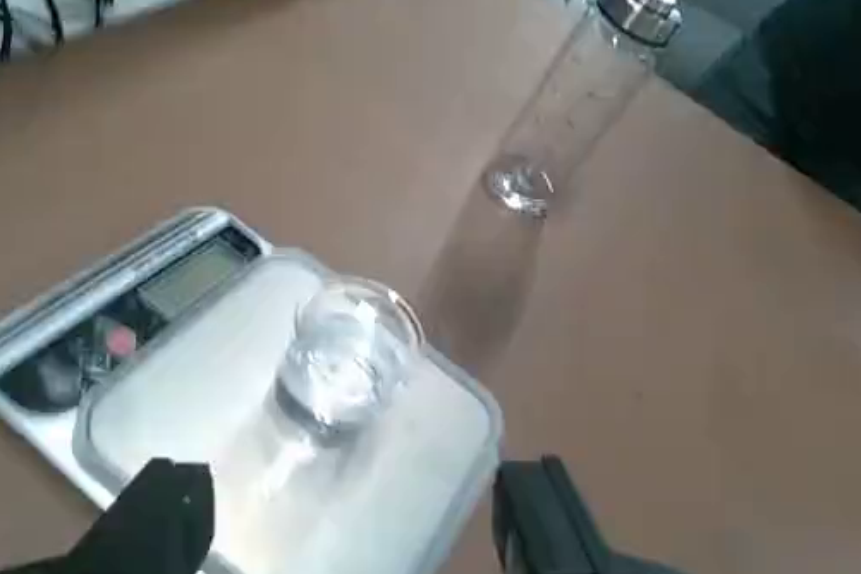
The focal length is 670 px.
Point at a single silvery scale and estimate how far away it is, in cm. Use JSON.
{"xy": [189, 409], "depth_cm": 27.1}
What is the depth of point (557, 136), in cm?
45.9
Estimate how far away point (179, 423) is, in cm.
26.6
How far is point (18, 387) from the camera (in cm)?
26.2
